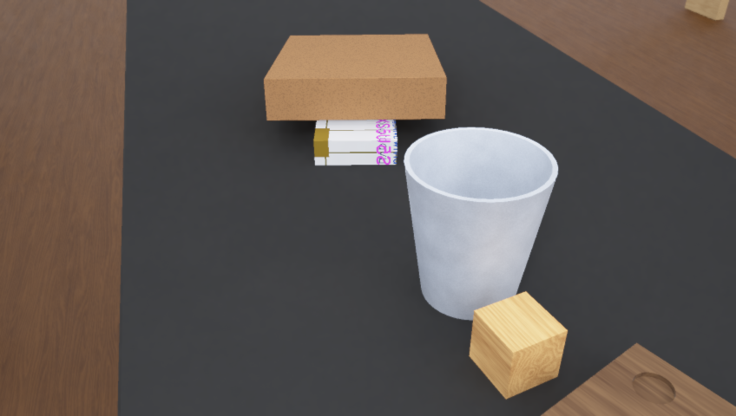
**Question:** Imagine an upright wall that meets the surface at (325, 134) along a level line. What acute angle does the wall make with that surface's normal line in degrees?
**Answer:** 0

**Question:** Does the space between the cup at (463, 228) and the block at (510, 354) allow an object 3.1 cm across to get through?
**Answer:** nope

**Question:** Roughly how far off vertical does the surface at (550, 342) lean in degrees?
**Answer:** 1

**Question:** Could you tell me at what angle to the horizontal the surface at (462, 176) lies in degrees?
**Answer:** 82

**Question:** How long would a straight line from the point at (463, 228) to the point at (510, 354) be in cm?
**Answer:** 7.2

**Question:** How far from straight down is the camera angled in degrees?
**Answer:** 57

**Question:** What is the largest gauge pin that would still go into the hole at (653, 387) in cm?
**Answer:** 2.1

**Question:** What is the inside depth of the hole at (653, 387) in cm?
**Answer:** 0.3

